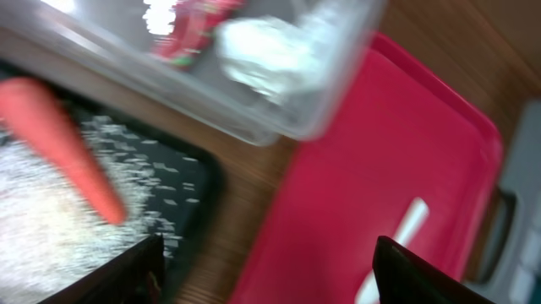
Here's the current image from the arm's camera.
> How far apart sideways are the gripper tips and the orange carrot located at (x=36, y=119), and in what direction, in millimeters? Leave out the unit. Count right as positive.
-165
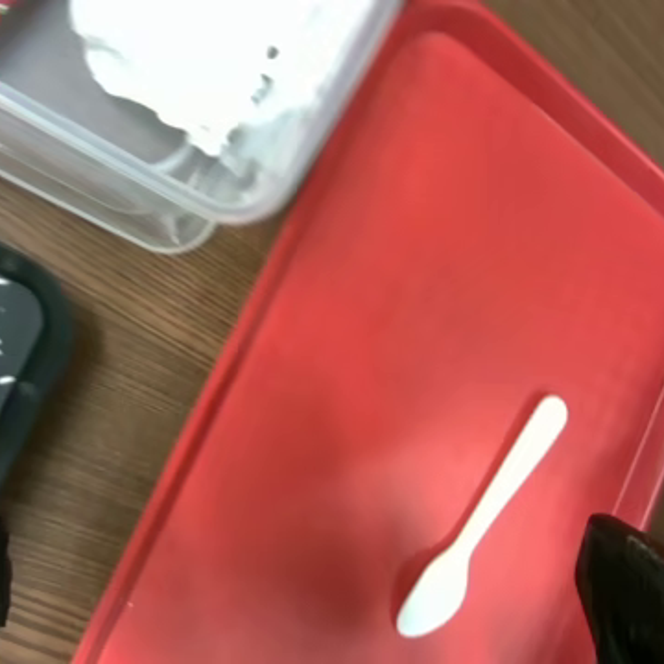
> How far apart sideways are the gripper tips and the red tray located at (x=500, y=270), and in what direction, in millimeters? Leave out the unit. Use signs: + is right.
113
